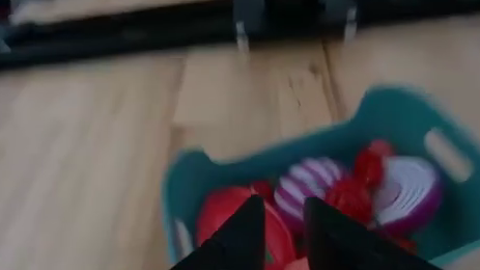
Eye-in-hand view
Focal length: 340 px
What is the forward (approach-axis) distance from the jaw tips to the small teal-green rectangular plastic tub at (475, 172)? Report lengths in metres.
Counting only the direction the gripper points, the small teal-green rectangular plastic tub at (475, 172) is ahead of the jaw tips by 0.053 m.
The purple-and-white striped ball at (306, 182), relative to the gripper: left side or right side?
Relative to the end effector, the purple-and-white striped ball at (306, 182) falls on the right.
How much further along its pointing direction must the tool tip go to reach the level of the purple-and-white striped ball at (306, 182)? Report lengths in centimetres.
Depth-wise, along the approach, the purple-and-white striped ball at (306, 182) lies in front of the fingers by 6.8 cm.
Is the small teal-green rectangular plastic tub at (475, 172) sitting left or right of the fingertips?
Measured against the claw, the small teal-green rectangular plastic tub at (475, 172) lies right.
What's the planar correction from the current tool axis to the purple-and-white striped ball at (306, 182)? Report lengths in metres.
The alignment correction needed for the purple-and-white striped ball at (306, 182) in the gripper's frame is 0.018 m to the right and 0.020 m down.
